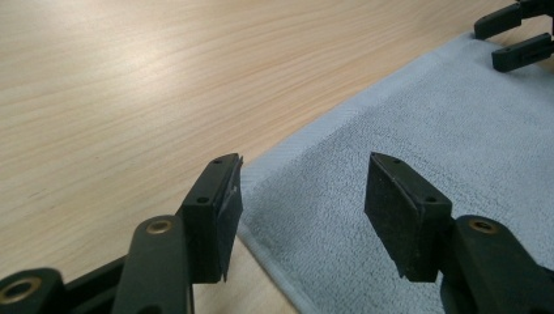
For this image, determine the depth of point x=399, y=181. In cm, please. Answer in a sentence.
The camera sees point x=399, y=181 at a depth of 8.2 centimetres.
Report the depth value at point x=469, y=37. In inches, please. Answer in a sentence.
Relative to the camera, point x=469, y=37 sits at a depth of 12.4 inches.
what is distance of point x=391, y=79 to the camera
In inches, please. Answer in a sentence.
From where the picture was taken, point x=391, y=79 is about 9.5 inches away.
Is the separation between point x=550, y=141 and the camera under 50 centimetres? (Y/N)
Y
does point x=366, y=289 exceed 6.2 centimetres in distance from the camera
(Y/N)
Y
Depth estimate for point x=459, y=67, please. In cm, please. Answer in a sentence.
The range from the camera to point x=459, y=67 is 27.4 centimetres.
